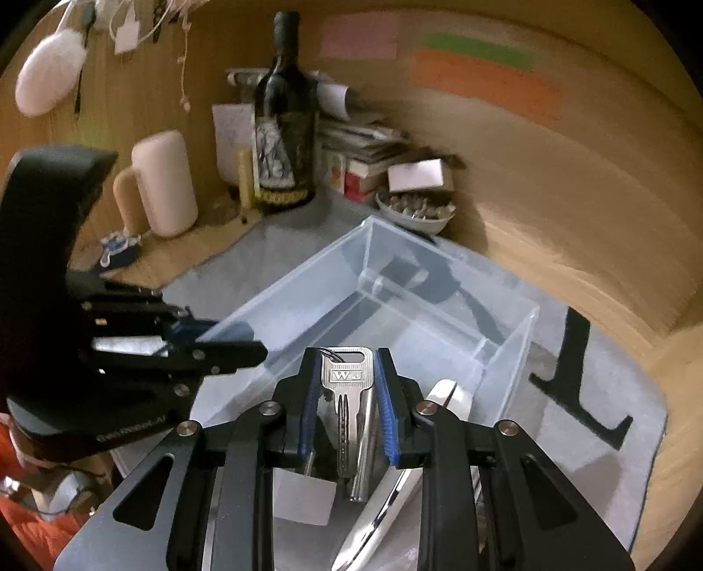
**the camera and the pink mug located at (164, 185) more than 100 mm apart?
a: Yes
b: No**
a

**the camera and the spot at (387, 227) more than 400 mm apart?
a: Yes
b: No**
b

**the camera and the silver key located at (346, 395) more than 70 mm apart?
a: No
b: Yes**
b

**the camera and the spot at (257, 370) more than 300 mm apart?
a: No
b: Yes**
a

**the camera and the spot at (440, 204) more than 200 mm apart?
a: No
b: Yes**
b

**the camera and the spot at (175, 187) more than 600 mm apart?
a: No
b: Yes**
a

